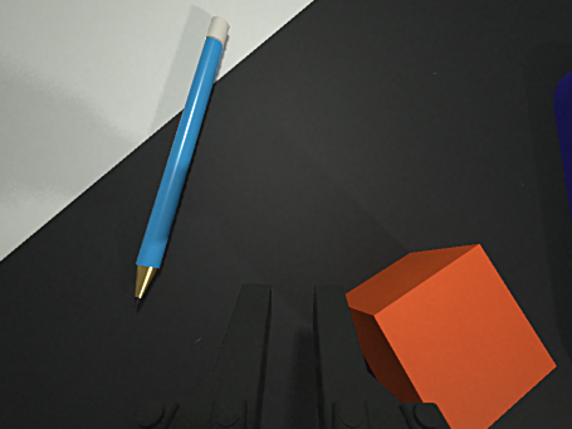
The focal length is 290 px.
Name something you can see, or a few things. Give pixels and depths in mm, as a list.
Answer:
- pen [180,157]: 126 mm
- cube [449,336]: 87 mm

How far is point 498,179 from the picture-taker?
151 mm

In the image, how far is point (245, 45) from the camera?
0.150 meters

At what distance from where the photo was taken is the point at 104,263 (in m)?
0.123

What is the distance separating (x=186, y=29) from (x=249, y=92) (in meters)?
0.046

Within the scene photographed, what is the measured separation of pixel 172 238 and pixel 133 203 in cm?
2.3

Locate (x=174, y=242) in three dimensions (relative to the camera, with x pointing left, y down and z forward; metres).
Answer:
(0.047, 0.012, 0.127)

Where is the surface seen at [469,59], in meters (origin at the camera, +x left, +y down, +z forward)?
(-0.109, -0.091, 0.165)

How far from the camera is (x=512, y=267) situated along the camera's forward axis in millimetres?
142

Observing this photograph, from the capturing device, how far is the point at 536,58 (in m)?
0.171

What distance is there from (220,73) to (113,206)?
3.16 inches

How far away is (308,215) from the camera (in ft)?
0.445

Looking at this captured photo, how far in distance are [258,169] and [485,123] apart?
0.131 metres

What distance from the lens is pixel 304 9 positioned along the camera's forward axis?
0.520 ft

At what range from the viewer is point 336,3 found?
16.2cm
